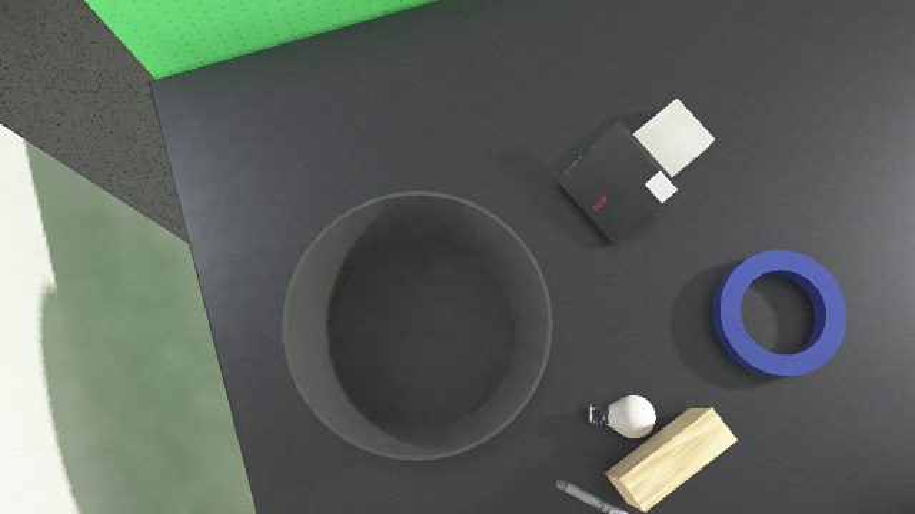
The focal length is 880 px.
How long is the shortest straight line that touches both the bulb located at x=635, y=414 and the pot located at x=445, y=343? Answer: 7 centimeters
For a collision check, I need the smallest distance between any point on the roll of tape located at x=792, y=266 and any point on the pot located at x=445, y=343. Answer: 17 centimeters
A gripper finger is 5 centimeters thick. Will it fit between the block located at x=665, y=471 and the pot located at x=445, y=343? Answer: yes
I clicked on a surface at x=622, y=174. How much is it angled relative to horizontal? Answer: 37 deg
